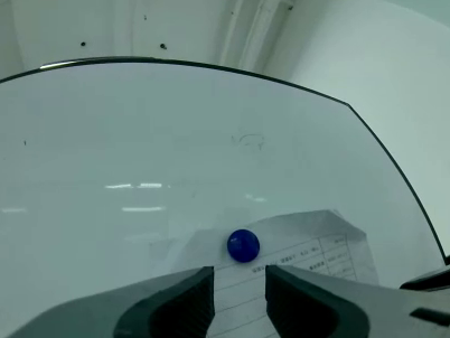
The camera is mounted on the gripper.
Query: How wide should I open the fingers to get around the magnet?
Result: The magnet: about 2.8 cm.
